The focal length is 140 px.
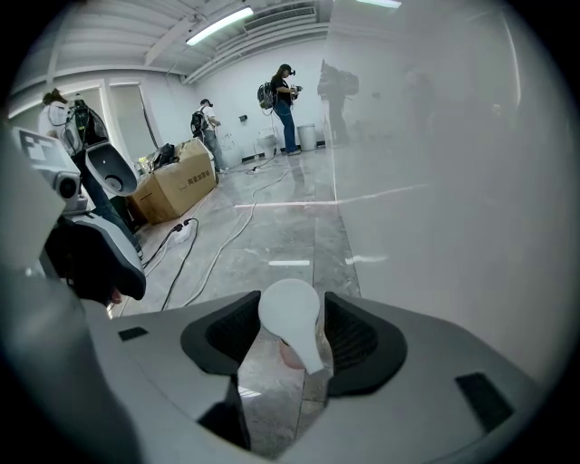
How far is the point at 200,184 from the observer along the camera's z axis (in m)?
1.290

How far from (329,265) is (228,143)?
3.559 meters

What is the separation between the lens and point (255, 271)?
420 mm

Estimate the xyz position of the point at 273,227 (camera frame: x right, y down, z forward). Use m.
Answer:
(-0.078, -0.001, 0.598)

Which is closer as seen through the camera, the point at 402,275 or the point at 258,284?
the point at 402,275

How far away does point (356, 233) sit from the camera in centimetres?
33.2

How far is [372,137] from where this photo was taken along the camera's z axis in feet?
0.493

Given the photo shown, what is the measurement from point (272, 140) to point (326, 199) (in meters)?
2.419

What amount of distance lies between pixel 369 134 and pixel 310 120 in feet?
10.494

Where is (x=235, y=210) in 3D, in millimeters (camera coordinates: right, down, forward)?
(-353, -105, 832)

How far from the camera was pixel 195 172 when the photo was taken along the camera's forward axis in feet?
3.934

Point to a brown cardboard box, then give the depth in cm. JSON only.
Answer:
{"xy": [177, 190], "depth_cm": 100.4}

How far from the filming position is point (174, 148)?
3.450ft

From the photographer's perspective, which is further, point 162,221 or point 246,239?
point 162,221

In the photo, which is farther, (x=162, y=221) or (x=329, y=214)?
(x=162, y=221)

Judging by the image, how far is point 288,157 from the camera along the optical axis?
2107 millimetres

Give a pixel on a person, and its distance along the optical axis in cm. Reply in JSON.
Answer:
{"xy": [283, 109], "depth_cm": 205.0}

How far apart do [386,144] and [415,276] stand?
144 millimetres

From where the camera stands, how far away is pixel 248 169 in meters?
2.015
